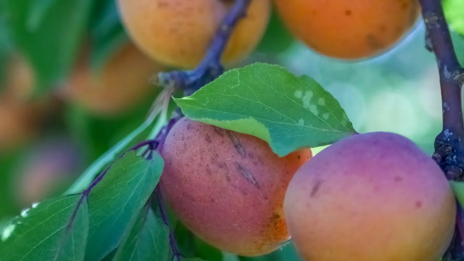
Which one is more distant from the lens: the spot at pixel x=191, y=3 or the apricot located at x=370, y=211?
The spot at pixel x=191, y=3 is farther.
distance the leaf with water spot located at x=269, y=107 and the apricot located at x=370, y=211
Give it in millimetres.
48 millimeters
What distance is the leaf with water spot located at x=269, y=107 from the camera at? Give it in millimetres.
The camera is 319 millimeters from the leaf with water spot located at x=269, y=107.
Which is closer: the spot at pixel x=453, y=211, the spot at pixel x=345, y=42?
The closer one is the spot at pixel x=453, y=211.
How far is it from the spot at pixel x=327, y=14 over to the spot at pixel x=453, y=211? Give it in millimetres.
I'd say 108 millimeters.
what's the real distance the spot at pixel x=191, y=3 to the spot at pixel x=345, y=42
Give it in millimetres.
57 millimeters or so.
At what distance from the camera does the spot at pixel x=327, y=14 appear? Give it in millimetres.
It's 382 millimeters away.
